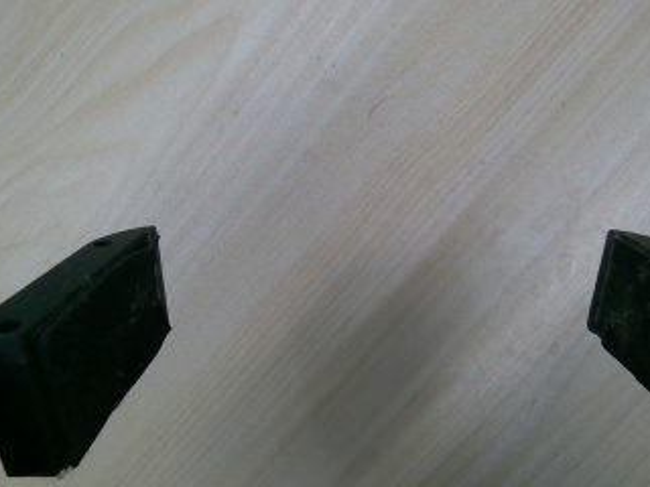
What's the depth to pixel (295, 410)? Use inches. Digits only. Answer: 5.7
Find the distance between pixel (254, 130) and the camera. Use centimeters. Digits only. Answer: 15.2
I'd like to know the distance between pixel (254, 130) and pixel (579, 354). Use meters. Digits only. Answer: 0.131
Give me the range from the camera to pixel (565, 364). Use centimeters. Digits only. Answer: 13.9
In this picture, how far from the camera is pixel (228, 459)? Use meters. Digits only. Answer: 0.146
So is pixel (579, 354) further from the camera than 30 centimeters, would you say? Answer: No
